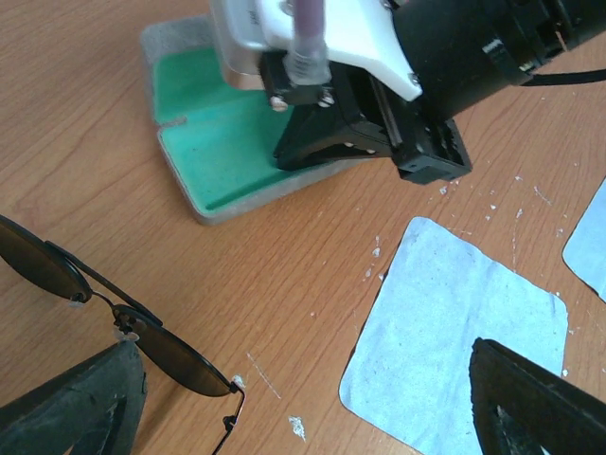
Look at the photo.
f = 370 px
Depth-wise, how much farther is the spot at pixel (494, 300) than the spot at pixel (365, 117) in m? Number only.
0.082
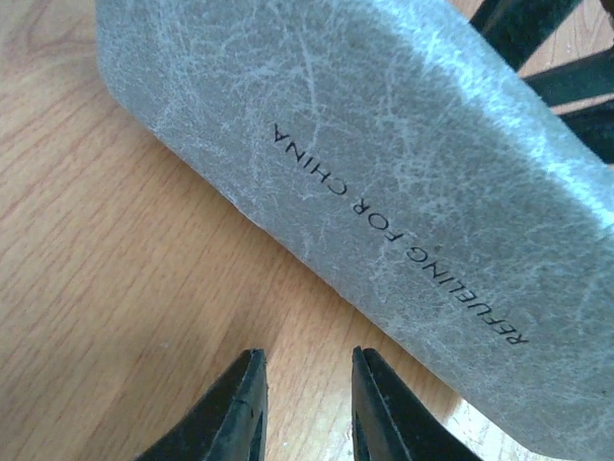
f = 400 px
Depth-wise, how much farther is the spot at pixel (207, 336) than the spot at pixel (314, 80) in m? Number only.
0.049
